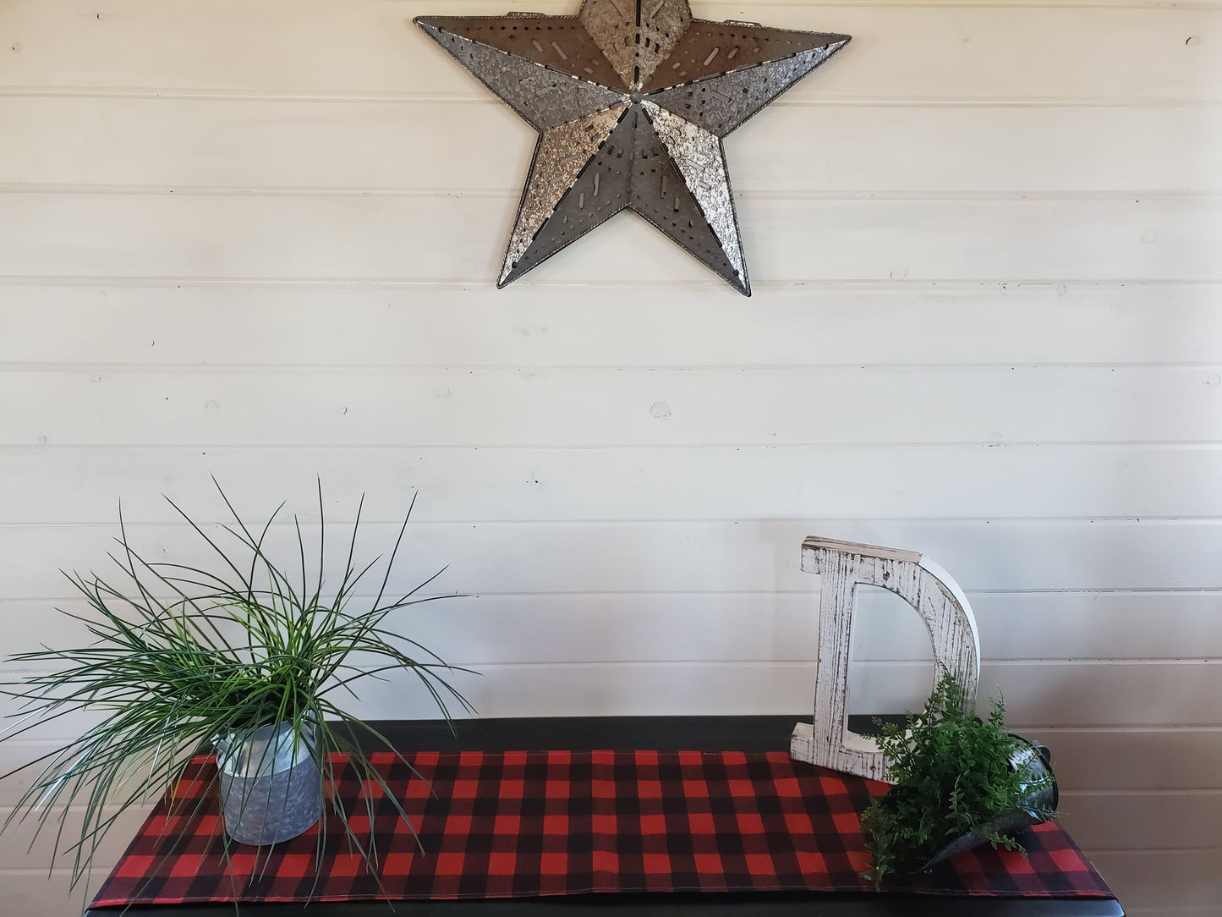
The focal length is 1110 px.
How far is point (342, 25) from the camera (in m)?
1.337
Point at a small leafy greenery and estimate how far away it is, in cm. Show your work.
Location: (942, 782)
Endpoints: (876, 884), (999, 699)
Size in the image = sqrt((999 - 876)**2 + (884 - 699)**2) = 222 px
Actual size ~ 23.6 cm
Depth = focal length * actual size / size in the image = 1110 * 23.6 / 222 = 118.0 cm
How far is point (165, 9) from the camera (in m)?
1.324
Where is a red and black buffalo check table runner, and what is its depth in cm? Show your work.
Location: (570, 839)
Endpoints: (137, 839), (1068, 839)
Size in the image = 1068 - 137 = 931 px
Actual size ~ 104.3 cm
Depth = focal length * actual size / size in the image = 1110 * 104.3 / 931 = 124.4 cm
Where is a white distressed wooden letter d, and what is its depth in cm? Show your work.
Location: (838, 641)
Endpoints: (826, 765), (909, 553)
Size in the image = sqrt((909 - 826)**2 + (765 - 553)**2) = 228 px
Actual size ~ 27.5 cm
Depth = focal length * actual size / size in the image = 1110 * 27.5 / 228 = 133.9 cm
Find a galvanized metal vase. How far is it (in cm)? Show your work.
Location: (1027, 807)
Endpoints: (923, 870), (1051, 754)
Size in the image = sqrt((1051 - 923)**2 + (870 - 754)**2) = 173 px
Actual size ~ 18.9 cm
Depth = focal length * actual size / size in the image = 1110 * 18.9 / 173 = 121.3 cm
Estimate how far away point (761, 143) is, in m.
1.374
